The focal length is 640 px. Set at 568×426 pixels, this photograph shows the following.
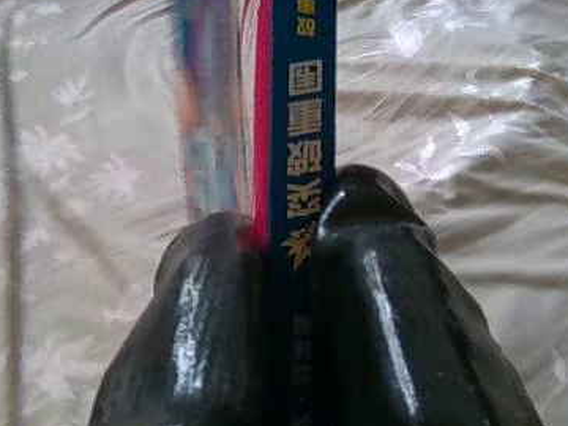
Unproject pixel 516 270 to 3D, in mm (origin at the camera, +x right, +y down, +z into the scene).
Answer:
(180, 45, 497)

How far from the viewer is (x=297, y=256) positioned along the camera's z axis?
8.2 cm

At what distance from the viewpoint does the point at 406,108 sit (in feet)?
2.14

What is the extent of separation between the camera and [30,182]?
0.64 meters

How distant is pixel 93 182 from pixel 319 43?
0.59 metres

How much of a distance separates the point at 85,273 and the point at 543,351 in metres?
0.37

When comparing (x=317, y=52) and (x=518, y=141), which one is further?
(x=518, y=141)

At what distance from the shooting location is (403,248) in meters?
0.07

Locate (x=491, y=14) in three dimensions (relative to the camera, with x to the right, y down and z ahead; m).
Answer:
(0.247, -0.236, 0.768)

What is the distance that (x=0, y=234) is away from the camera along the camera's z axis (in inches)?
23.06

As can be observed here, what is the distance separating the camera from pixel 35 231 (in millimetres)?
588

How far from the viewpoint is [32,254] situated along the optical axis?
1.859 ft

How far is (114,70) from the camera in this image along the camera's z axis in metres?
0.77

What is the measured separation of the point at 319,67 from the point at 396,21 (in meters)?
0.75

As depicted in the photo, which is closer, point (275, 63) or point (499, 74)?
point (275, 63)

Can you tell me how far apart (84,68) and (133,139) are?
170 mm

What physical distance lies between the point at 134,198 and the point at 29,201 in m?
0.11

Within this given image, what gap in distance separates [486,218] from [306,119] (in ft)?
1.59

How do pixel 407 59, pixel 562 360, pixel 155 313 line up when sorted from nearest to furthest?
pixel 155 313
pixel 562 360
pixel 407 59

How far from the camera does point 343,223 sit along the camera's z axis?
76 mm

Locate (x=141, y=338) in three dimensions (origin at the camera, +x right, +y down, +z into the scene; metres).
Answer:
(-0.015, 0.013, 0.065)

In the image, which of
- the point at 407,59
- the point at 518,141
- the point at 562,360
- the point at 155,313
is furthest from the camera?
the point at 407,59

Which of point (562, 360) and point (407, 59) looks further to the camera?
point (407, 59)
